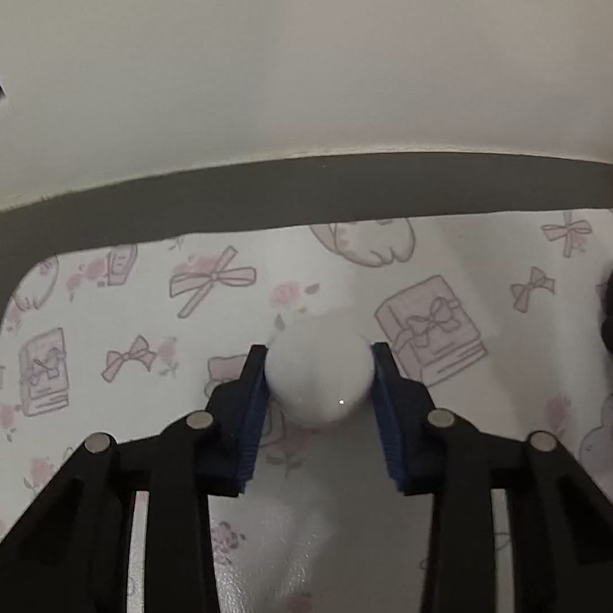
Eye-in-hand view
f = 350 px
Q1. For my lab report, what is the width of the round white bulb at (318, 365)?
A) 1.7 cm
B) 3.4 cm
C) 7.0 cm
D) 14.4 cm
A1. B) 3.4 cm

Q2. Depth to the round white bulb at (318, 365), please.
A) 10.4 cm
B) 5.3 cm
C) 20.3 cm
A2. A) 10.4 cm

